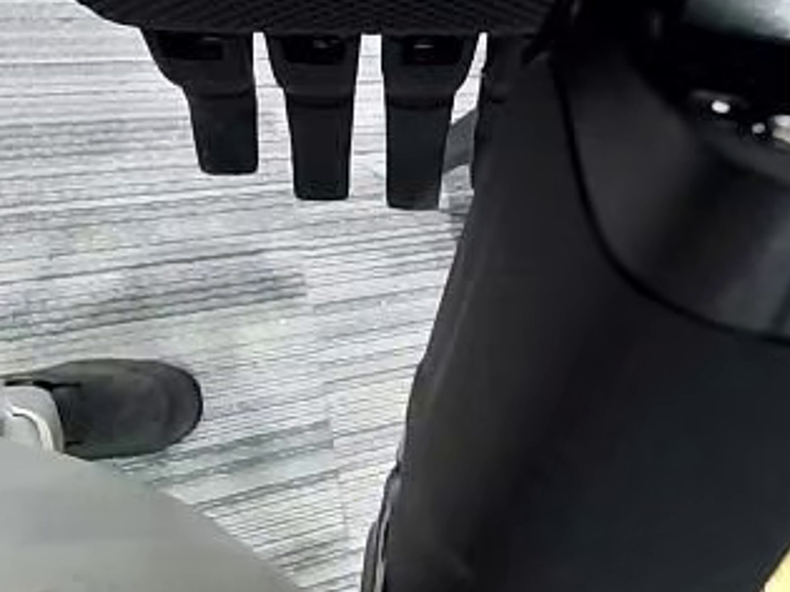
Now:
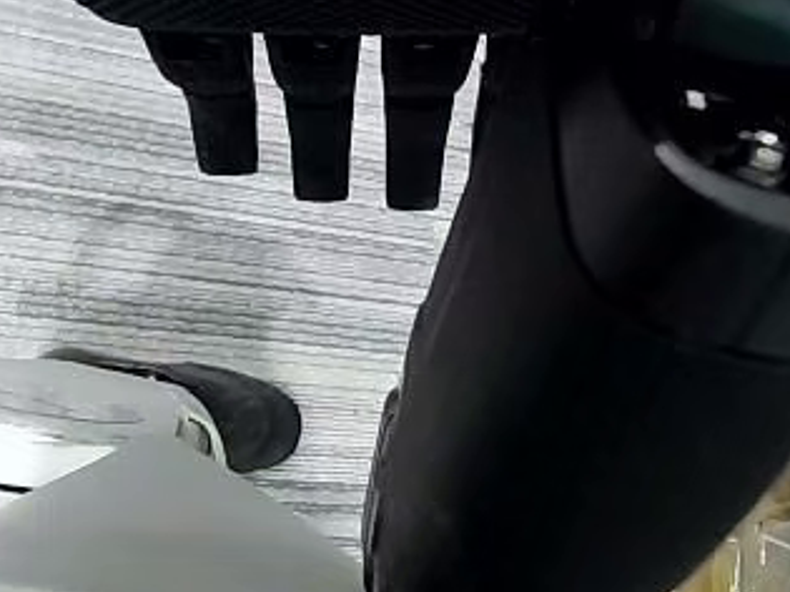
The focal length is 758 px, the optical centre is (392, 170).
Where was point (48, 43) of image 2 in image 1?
out of view
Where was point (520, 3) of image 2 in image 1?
on the gripper
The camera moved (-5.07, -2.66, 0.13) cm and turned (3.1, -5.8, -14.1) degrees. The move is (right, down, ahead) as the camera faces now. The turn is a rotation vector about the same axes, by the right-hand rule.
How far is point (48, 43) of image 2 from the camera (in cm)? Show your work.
Same point in image 1: out of view, so can't triangulate
Estimated depth: about 50.6 cm
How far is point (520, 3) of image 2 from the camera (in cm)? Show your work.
Same point in image 1: it moves with the camera, so can't triangulate
Estimated depth: about 7.2 cm
